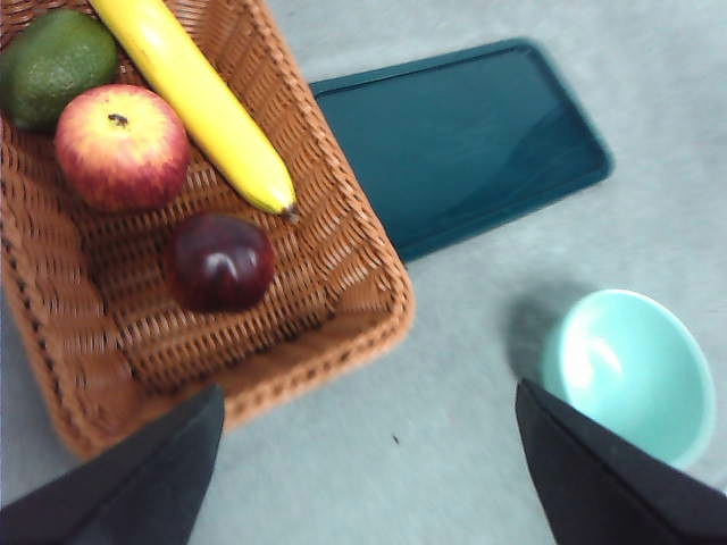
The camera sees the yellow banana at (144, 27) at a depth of 0.314 metres.
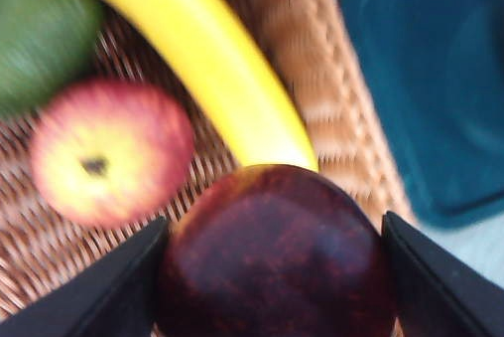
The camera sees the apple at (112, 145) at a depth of 0.193 metres.
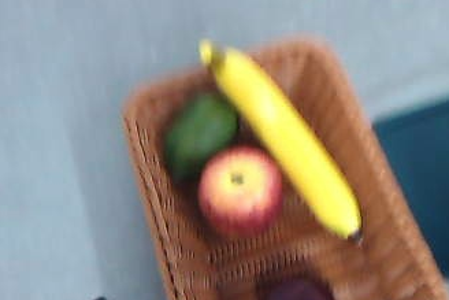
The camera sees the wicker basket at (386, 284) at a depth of 0.505 metres.
